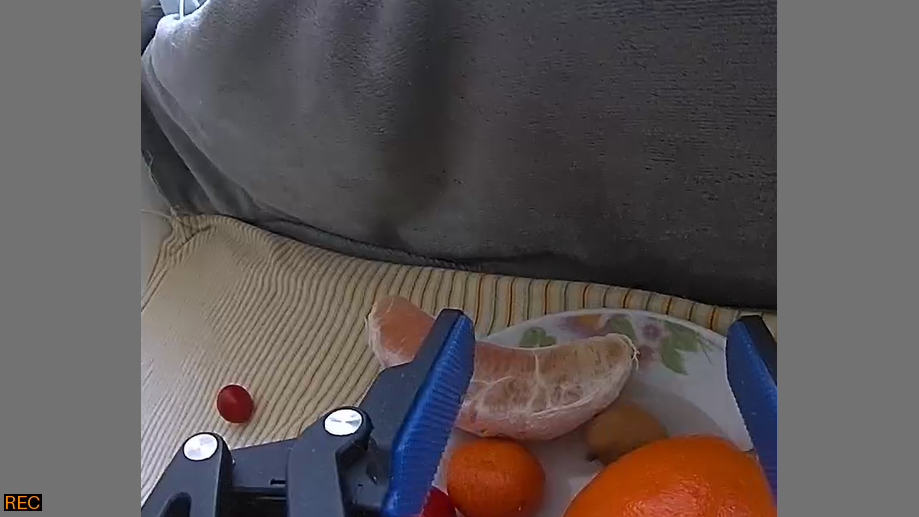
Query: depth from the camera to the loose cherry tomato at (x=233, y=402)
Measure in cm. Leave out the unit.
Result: 30.6
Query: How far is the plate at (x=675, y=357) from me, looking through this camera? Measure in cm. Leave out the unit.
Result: 17.6
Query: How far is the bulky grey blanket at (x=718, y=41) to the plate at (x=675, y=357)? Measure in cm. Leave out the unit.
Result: 11.5
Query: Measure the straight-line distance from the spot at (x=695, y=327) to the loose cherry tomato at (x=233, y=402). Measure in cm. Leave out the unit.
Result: 28.0
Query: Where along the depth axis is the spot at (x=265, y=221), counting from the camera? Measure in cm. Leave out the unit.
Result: 44.5
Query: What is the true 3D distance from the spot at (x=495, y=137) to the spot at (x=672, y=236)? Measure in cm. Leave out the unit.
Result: 7.8
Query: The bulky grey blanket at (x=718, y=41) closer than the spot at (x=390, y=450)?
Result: no
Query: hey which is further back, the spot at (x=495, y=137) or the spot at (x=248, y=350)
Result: spot at (x=248, y=350)
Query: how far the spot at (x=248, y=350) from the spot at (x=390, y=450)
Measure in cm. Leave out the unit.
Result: 31.5
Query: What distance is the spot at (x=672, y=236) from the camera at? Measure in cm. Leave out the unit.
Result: 18.6
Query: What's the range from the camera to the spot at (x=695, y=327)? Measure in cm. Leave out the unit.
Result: 17.1
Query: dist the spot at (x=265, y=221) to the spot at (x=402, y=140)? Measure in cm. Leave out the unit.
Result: 28.3
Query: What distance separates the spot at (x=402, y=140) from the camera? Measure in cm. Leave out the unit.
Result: 20.8
